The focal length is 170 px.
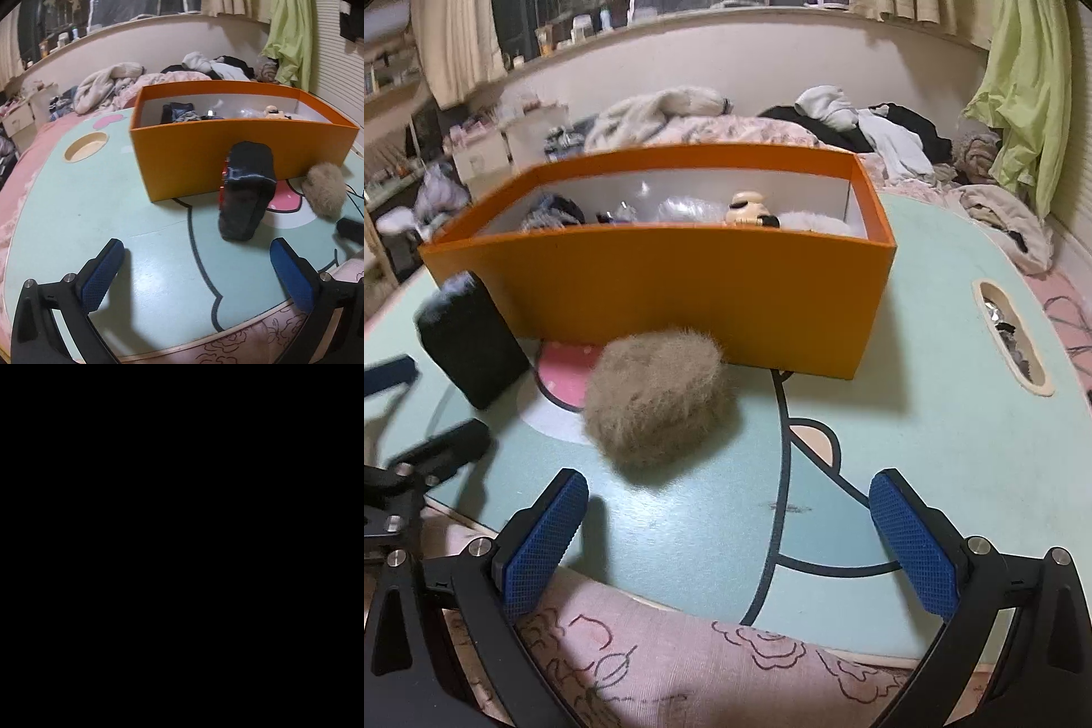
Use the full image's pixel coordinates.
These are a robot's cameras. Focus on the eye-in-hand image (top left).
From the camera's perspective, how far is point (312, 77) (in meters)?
0.682

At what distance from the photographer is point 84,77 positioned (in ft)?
3.376

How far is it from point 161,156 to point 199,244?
6.6cm

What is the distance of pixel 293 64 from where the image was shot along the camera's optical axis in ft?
2.188

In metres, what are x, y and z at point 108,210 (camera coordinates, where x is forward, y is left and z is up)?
(0.140, 0.065, -0.024)

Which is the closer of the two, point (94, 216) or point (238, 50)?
point (94, 216)

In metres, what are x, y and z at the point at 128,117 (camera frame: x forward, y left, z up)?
(0.274, 0.094, 0.112)

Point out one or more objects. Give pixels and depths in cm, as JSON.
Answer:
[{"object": "black pouch-like case", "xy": [246, 193], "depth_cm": 7.8}, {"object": "pale green tabletop", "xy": [85, 210], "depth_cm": 14.1}]

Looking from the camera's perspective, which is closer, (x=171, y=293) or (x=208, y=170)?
(x=171, y=293)

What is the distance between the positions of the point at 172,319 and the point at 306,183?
15.3cm

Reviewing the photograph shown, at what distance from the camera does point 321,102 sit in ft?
0.513

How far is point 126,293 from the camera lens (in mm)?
90

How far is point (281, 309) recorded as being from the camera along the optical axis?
71 millimetres

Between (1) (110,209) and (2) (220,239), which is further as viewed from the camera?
(1) (110,209)

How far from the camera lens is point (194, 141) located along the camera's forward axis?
108 mm

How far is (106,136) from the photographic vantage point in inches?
9.20

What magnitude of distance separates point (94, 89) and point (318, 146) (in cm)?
119.7

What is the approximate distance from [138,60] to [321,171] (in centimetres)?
136.4
